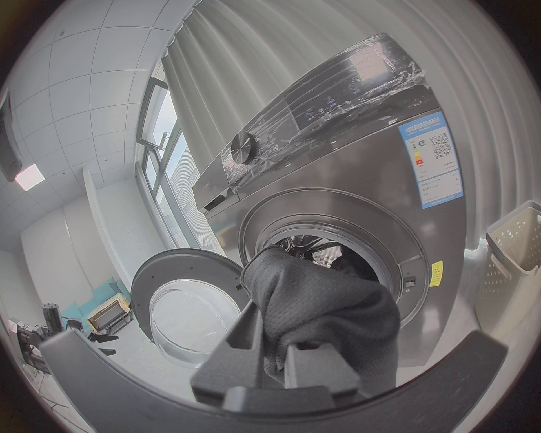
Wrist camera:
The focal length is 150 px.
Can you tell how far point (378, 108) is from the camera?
0.13 meters
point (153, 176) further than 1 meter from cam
yes
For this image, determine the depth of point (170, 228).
3.26 meters
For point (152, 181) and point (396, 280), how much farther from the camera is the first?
2.80 meters
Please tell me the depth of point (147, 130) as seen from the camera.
2.10 meters
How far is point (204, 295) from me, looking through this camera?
0.36 meters
